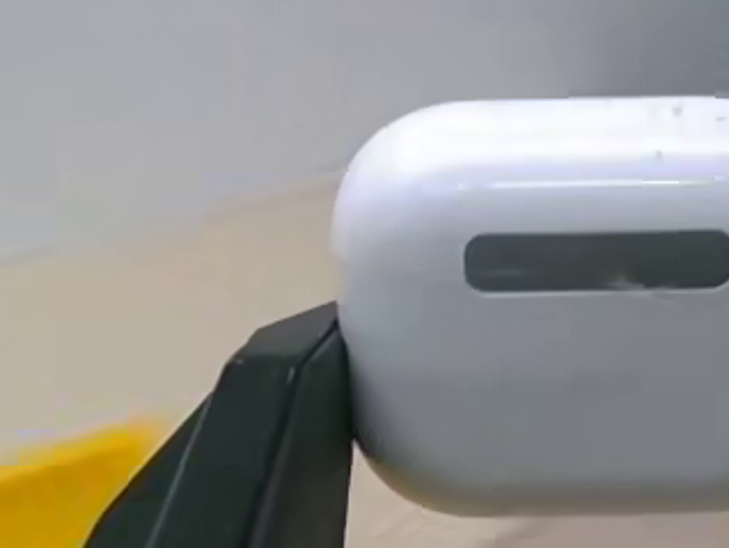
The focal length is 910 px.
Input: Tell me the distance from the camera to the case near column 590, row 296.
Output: 8.0 centimeters
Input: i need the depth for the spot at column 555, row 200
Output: 7.9 centimeters
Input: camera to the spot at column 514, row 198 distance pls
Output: 7.9 centimeters
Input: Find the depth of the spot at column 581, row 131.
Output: 8.2 centimeters
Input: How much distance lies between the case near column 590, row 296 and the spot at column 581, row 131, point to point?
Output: 1.5 centimeters
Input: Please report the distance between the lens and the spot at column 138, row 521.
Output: 6.7 centimeters
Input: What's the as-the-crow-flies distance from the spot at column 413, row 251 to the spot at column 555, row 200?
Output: 1.3 centimeters
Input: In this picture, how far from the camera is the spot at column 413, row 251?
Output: 8.2 centimeters
